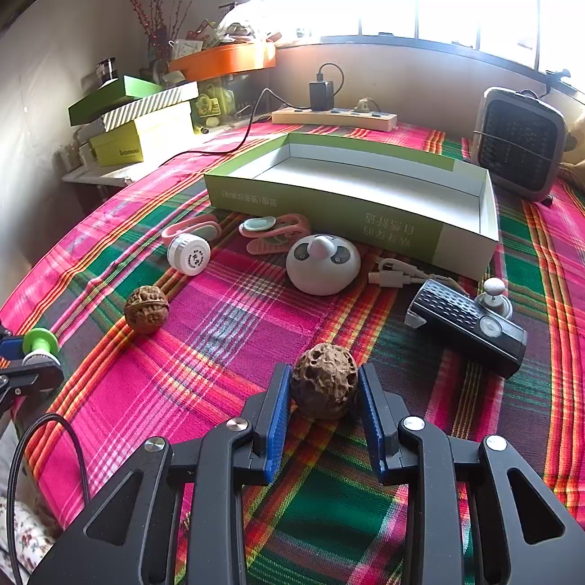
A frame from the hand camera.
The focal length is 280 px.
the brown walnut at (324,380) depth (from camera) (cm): 10.3
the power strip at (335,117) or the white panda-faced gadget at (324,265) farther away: power strip
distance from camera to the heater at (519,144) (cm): 22.4
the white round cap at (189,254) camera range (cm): 16.8
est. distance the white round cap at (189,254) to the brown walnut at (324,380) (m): 0.126
